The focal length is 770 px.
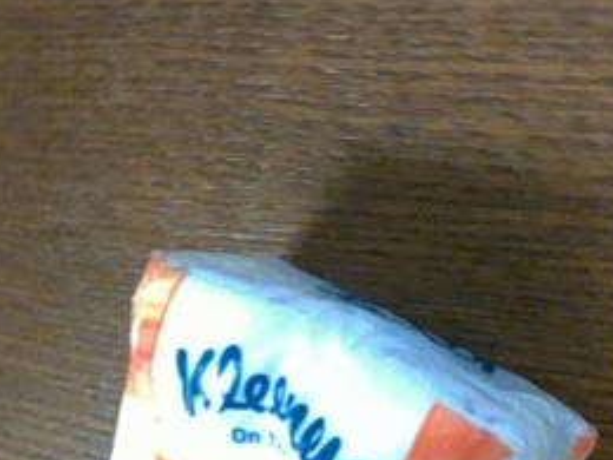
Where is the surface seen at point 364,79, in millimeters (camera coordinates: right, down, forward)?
(8, -21, 110)

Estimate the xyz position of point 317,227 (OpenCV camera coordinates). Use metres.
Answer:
(0.002, 0.000, 0.112)

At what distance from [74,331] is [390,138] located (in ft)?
0.21

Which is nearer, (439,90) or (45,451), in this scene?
(439,90)

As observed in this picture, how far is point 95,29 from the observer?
0.13 metres

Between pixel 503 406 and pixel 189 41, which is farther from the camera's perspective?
pixel 189 41

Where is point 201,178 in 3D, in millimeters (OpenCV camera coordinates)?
(-16, -8, 121)

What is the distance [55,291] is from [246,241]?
1.53 inches

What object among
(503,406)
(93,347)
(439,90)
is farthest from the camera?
(93,347)

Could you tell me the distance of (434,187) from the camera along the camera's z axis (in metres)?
0.10

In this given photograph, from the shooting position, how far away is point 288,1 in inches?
4.56

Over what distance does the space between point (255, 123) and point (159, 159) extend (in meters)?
0.02

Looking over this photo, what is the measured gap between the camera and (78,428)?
13.0cm

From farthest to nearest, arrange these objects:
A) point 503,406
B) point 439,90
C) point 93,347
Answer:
point 93,347
point 439,90
point 503,406

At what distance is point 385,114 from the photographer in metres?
0.11

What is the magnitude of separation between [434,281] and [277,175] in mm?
29

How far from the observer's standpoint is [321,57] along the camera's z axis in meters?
0.11

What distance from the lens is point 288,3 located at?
116mm

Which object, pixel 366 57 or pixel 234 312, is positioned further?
pixel 366 57

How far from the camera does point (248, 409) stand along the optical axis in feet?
0.27

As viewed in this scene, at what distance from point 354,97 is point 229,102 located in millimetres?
21

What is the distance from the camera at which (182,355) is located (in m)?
0.09
